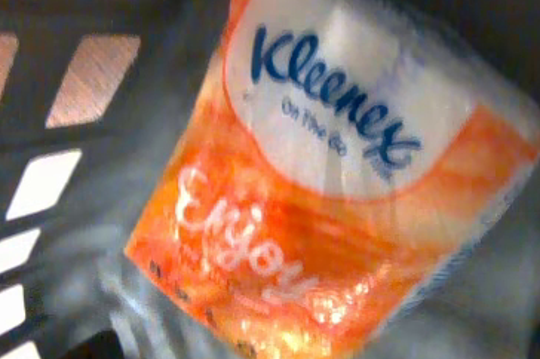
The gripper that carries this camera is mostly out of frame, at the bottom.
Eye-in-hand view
How big a vertical shift, in the end effector's frame, aims the gripper at the orange tissue pack?
(a) down: 0.047 metres (b) up: 0.047 metres
(b)
